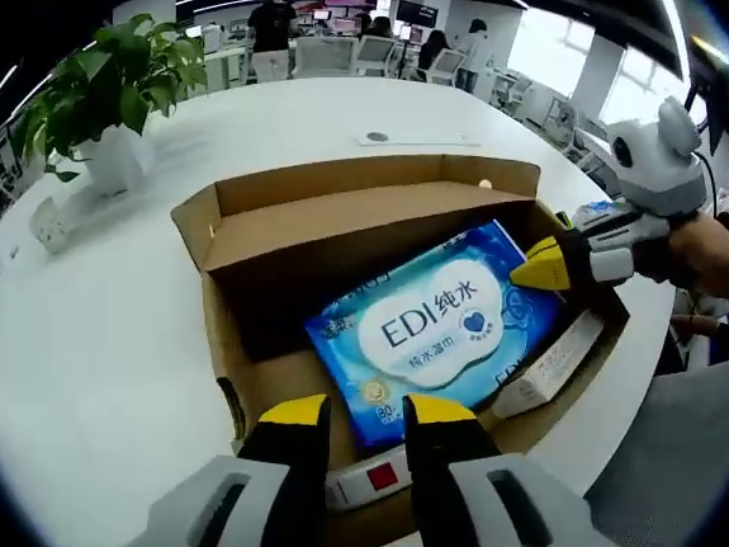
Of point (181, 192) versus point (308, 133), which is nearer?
point (181, 192)

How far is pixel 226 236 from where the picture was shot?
7.25 inches

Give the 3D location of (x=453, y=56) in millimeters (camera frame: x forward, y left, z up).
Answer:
(2113, -964, 2400)

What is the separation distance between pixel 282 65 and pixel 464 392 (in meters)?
2.852

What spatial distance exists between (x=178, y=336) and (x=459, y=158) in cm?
37.8

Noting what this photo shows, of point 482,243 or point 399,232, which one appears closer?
point 399,232

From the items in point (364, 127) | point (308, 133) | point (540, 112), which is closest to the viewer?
point (308, 133)

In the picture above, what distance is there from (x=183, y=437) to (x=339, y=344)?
0.490 ft

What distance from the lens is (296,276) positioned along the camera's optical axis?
0.165 meters

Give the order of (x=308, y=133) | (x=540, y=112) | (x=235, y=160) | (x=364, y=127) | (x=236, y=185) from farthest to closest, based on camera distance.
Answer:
(x=540, y=112)
(x=364, y=127)
(x=308, y=133)
(x=235, y=160)
(x=236, y=185)

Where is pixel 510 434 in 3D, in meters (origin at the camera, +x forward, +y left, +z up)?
(0.130, -0.093, -0.103)

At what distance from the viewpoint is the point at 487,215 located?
0.207 m

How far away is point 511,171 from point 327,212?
20.6 cm

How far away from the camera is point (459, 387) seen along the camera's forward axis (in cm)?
15.5

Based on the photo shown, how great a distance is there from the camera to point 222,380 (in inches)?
3.94

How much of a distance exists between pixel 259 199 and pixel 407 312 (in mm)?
196

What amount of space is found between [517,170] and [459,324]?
19.2cm

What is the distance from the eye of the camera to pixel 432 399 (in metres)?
0.105

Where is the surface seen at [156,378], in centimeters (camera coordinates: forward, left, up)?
(16.4, 17.8, -8.8)

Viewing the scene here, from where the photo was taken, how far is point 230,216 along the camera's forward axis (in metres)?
0.250

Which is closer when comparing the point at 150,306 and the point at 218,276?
the point at 218,276

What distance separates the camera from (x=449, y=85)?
97.68 inches

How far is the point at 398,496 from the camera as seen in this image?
0.117m
